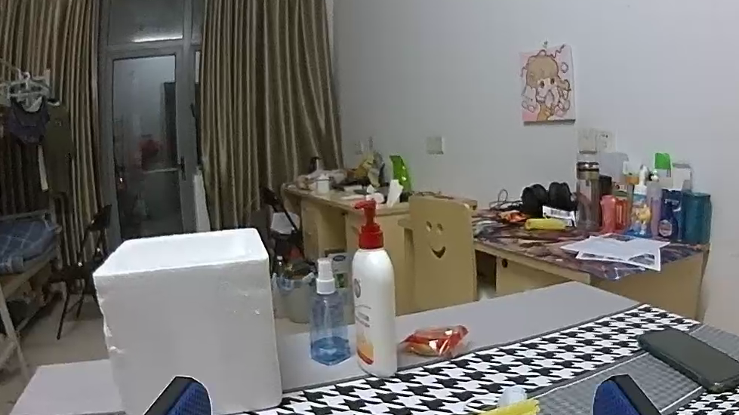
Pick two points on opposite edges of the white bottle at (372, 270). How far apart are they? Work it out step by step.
Physical size ≈ 19.4 cm
Edges: (370, 200), (376, 375)
Size in the image = √((376 - 370)² + (375 - 200)²) = 175 px
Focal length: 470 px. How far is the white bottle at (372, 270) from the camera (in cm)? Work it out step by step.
Depth = focal length · physical size / size in the image = 470 · 19.4 / 175 = 52.1 cm
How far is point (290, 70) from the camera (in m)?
3.693
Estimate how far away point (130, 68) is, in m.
3.250
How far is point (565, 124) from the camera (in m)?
1.648
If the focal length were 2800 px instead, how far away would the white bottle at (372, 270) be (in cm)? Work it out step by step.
Depth = focal length · physical size / size in the image = 2800 · 19.4 / 175 = 310.4 cm
